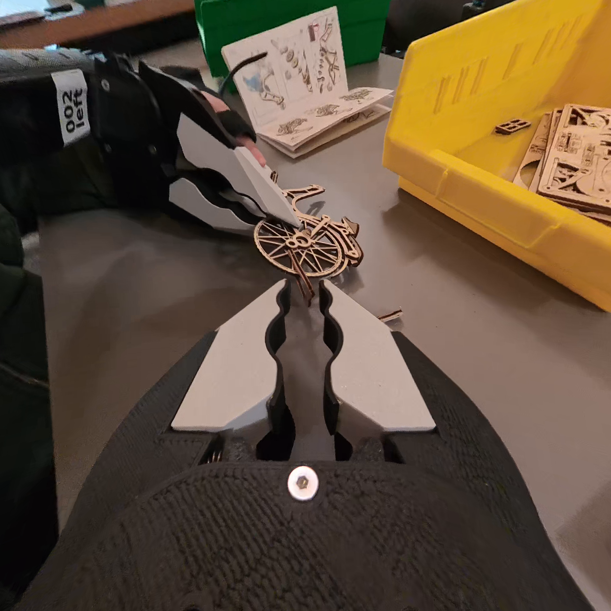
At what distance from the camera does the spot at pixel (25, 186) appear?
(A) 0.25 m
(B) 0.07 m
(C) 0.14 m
(A) 0.25 m
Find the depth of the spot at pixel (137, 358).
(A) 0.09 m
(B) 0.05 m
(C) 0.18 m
(C) 0.18 m
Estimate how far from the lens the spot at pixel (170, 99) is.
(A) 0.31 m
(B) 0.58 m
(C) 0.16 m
(C) 0.16 m
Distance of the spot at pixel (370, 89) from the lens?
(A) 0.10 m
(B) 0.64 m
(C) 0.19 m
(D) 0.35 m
(D) 0.35 m
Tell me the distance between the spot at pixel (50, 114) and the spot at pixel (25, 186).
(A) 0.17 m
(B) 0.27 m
(A) 0.17 m
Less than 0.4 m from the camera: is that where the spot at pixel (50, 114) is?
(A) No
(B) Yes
(B) Yes
